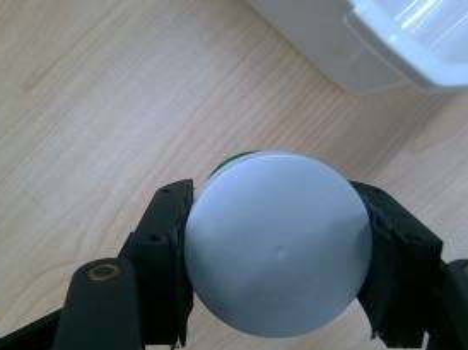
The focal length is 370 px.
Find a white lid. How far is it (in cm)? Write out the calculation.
Position in the image: (279, 231)
Endpoints: (185, 244), (369, 244)
Apparent size = 369 - 185 = 184 px
Real size: about 4.4 cm
Distance = focal length * real size / apparent size = 370 * 4.4 / 184 = 8.8 cm
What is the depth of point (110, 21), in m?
0.248
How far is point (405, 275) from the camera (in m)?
0.076
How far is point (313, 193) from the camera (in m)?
0.087
